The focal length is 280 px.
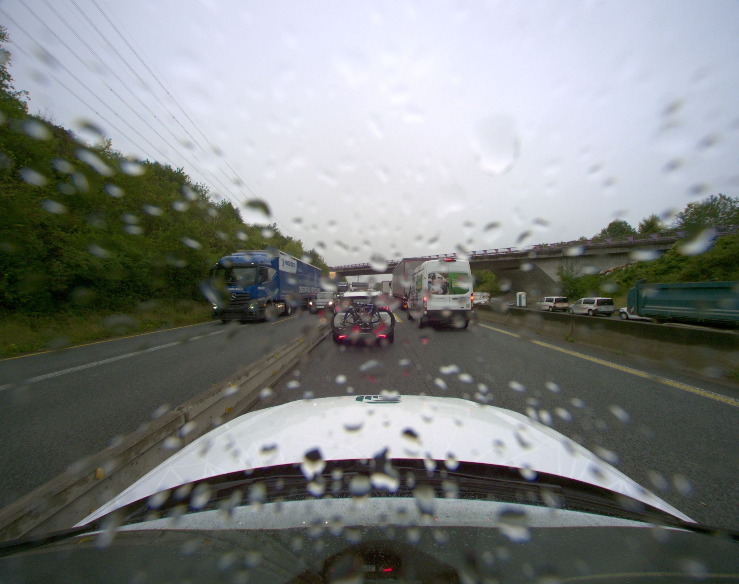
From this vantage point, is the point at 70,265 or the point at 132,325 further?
the point at 132,325

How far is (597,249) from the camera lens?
130ft

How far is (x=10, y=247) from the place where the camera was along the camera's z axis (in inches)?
390

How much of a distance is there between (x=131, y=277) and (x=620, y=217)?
236 ft

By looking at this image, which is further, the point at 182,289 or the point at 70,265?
the point at 182,289

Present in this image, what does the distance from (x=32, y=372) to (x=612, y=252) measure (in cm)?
5298

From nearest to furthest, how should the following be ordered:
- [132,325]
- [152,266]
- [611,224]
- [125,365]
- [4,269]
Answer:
[125,365], [4,269], [132,325], [152,266], [611,224]

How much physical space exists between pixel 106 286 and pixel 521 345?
1772 centimetres

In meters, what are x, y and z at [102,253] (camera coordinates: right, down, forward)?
(-12.85, -1.72, 13.05)

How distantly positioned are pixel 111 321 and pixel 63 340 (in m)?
3.29

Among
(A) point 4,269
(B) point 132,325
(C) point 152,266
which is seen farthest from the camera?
(C) point 152,266

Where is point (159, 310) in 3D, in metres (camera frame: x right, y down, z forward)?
(-12.11, 1.13, 15.58)

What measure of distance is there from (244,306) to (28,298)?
291 inches

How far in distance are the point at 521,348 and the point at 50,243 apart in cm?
1871

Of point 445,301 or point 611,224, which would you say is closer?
point 445,301

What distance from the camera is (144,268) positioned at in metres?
16.2

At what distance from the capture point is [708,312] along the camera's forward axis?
7834 millimetres

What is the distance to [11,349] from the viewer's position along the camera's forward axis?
24.2 feet

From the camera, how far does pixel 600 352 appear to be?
6820mm

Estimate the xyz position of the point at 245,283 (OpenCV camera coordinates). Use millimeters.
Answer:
(-6757, -372, 14463)

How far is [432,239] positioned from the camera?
783 inches

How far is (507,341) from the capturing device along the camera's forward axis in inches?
332

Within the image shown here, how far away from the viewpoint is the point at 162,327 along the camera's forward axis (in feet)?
41.2
